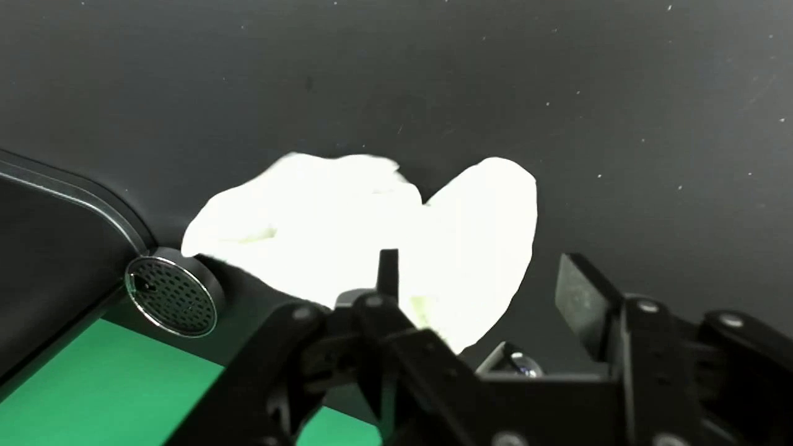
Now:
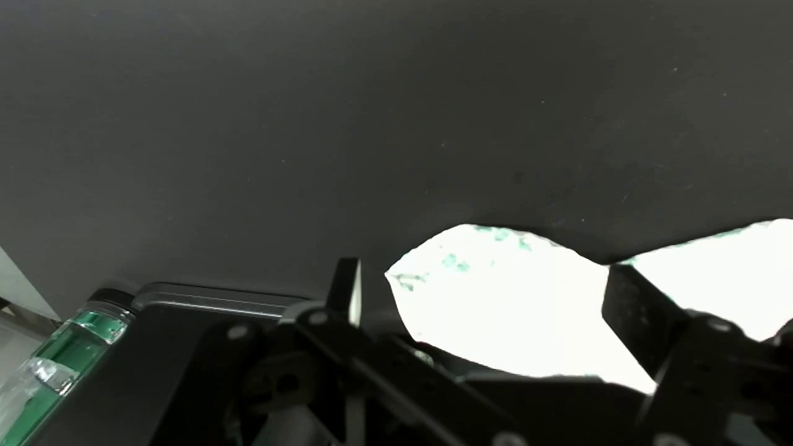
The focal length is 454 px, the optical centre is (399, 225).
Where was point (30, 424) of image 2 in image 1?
out of view
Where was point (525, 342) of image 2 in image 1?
[297, 268]
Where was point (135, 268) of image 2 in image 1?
out of view
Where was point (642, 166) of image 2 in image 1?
[415, 99]
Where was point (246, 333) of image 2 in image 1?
on the gripper
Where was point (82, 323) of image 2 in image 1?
out of view
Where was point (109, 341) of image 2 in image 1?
out of view
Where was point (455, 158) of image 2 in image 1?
[252, 47]
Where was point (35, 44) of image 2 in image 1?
out of view
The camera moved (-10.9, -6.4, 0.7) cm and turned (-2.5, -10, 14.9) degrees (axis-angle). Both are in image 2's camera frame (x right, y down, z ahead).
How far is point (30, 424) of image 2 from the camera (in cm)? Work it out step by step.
In image 1: out of view, so can't triangulate
Depth by eye: about 48.7 cm
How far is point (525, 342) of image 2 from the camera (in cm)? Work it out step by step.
In image 1: (297, 268)
Lens distortion: small
With the camera's turn undone = (297, 268) rotated by (2.5, 10, -14.9) degrees = (389, 262)
Parallax in x = 389 - 525 = -136 px
Pixels from centre = 389 - 399 = -10 px
Depth = (focal length * move right - pixels from centre * move ahead) / parallax = (454 * (-10.9) - (-10) * 0.7) / (-136) = (-4948.6 - (-7)) / (-136) = -4941.6 / (-136) = 36.3 cm
